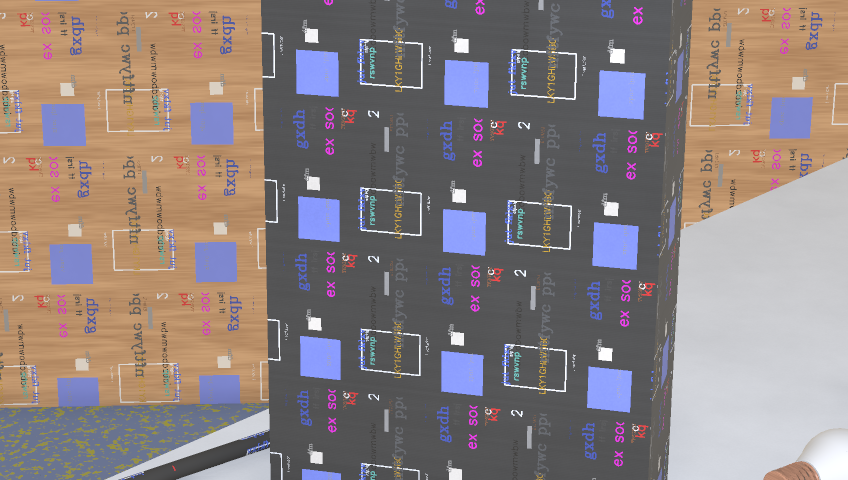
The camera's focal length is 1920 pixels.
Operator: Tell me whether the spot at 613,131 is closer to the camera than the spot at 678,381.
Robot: Yes
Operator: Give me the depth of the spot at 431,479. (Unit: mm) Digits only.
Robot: 767
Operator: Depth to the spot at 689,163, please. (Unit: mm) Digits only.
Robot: 3096
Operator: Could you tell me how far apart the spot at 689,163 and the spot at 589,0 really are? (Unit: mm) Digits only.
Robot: 2435
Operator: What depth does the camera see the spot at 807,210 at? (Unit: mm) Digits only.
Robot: 1172
